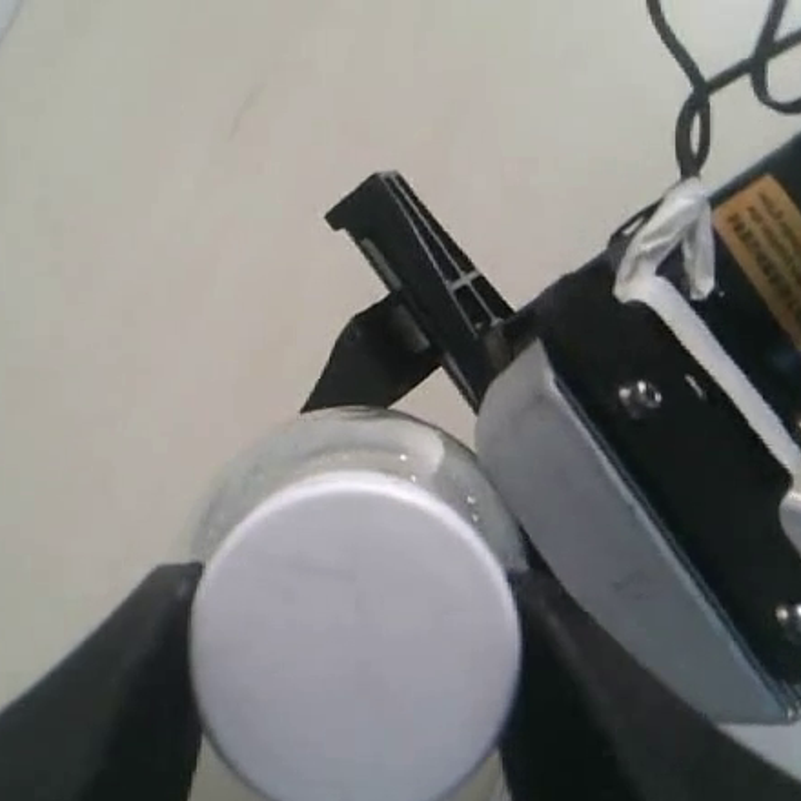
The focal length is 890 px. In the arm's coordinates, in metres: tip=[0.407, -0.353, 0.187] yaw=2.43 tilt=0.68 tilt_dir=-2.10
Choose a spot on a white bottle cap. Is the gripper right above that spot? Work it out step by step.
White bottle cap: pixel (355, 643)
Where the gripper would land: (440, 662)
Gap right in the image: about 0.002 m
Gap up in the image: about -0.002 m
Image right, in the arm's axes = (cos(yaw), sin(yaw)) = (cos(2.43), sin(2.43)) = (-0.757, 0.653)
Image up, in the arm's axes = (-sin(yaw), cos(yaw)) = (-0.653, -0.757)
Move = gap right * image right + gap up * image up = 0.002 * (-0.757, 0.653) + (-0.002) * (-0.653, -0.757) = (0.000, 0.003) m
Goal = tip + move = (0.407, -0.353) + (0.000, 0.003) = (0.407, -0.350) m
Length of the move = sqrt(0.000^2 + 0.003^2) = 0.003 m
Lined up (within 0.02 m)? 0.003 < 0.02, so yes
